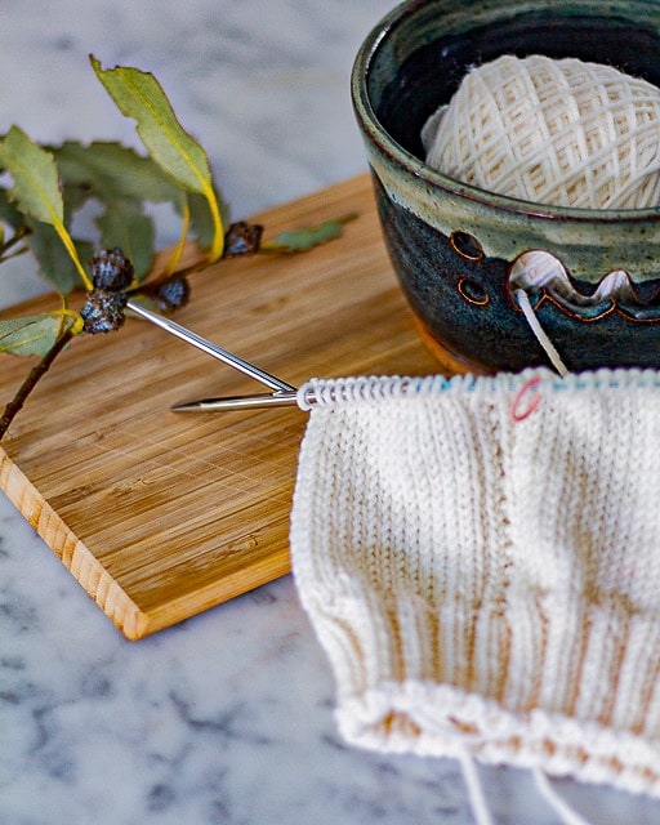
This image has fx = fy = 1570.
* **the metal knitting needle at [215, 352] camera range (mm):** 537
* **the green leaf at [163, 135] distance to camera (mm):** 547
